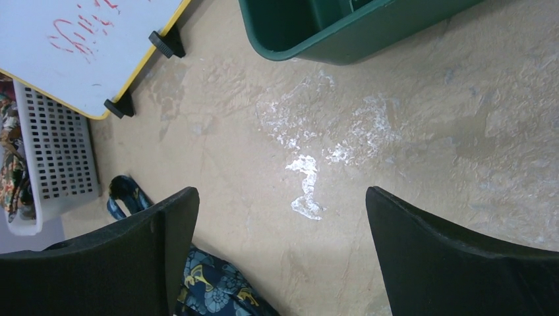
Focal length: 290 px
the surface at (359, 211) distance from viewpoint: 23.4 centimetres
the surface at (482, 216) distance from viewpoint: 18.3 centimetres
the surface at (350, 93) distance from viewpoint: 22.8 centimetres
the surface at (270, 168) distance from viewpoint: 28.6 centimetres
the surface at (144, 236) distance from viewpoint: 9.2 centimetres
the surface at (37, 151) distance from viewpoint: 45.5 centimetres
